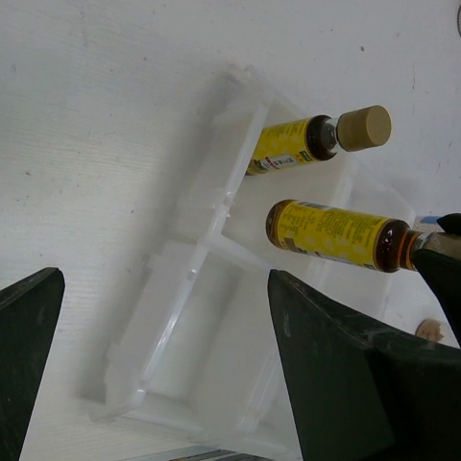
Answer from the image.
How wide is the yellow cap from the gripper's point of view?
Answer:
approximately 1.4 in
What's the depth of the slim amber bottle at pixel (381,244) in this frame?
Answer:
approximately 9.4 in
